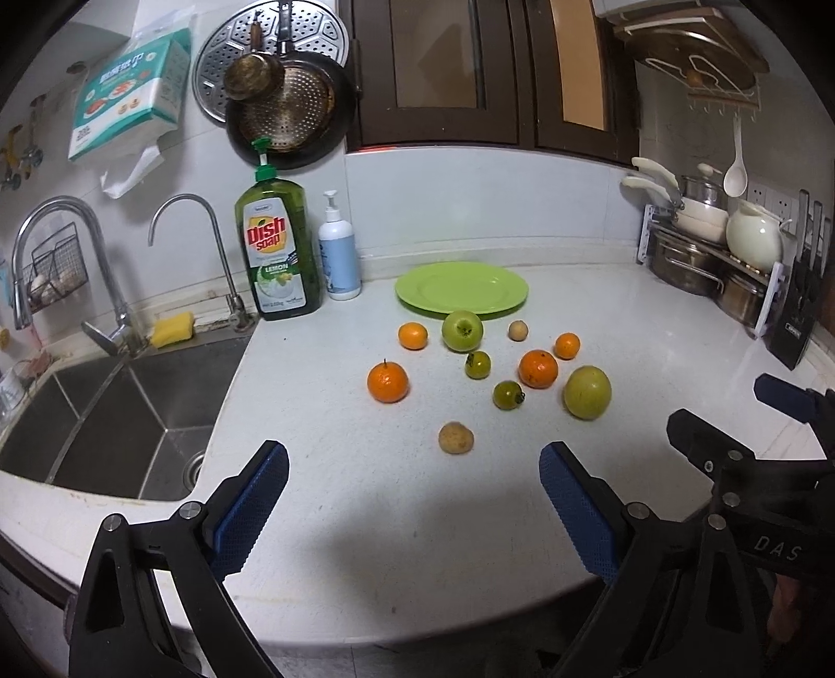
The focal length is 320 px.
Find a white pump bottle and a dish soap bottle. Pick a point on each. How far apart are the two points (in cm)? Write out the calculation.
White pump bottle: at (340, 255), depth ≈ 49.4 cm
Dish soap bottle: at (276, 250), depth ≈ 43.2 cm
Offset in the image plane ≈ 8.6 cm
Depth offset = 49.4 - 43.2 = 6.2 cm
Straight-line distance = √(offset in the image plane² + depth offset²) = √(8.6² + 6.2²) = 10.6 cm
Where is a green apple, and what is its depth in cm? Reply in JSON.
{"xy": [463, 329], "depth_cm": 37.0}
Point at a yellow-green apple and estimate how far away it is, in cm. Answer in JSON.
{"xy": [587, 391], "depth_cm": 26.4}
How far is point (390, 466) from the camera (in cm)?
25.7
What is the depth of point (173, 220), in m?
0.46
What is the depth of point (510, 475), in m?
0.24
